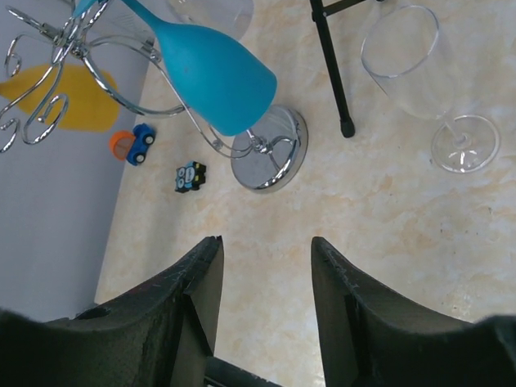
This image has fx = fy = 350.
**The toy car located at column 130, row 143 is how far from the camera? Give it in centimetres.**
79.6 cm

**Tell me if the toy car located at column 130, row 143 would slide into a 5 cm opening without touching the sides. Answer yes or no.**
No

